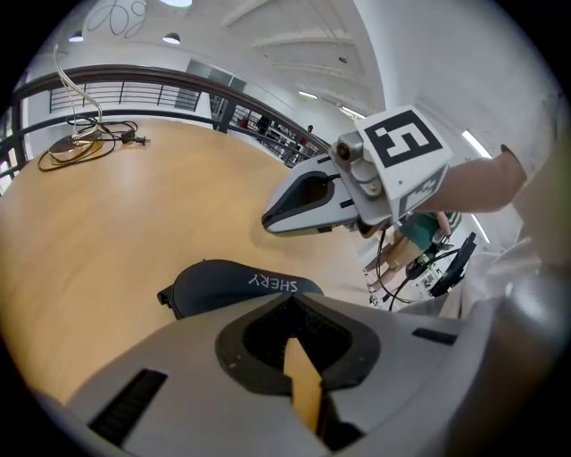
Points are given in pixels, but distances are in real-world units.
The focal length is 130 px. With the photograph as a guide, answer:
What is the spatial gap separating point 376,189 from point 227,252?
191 mm

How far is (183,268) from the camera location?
0.128 metres

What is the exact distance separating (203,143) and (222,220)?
0.379 m

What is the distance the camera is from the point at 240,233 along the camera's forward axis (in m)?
0.212

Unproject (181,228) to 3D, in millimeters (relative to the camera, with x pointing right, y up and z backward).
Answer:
(-150, -3, -157)

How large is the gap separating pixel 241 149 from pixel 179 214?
470mm

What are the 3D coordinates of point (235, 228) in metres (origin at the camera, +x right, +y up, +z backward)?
(-0.088, -0.003, -0.212)

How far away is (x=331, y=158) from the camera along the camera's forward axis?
0.468 ft

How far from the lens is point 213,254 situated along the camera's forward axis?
162mm

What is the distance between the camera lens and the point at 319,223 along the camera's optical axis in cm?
12.9

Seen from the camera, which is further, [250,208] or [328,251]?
[328,251]

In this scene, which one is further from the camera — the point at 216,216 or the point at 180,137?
the point at 180,137

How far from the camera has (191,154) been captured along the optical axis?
290mm

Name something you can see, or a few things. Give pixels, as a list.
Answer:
- case [235, 284]

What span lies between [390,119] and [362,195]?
0.255 feet

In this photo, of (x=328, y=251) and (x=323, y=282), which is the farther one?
(x=328, y=251)

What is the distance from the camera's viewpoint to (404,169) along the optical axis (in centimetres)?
7.6

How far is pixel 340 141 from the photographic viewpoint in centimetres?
11.4
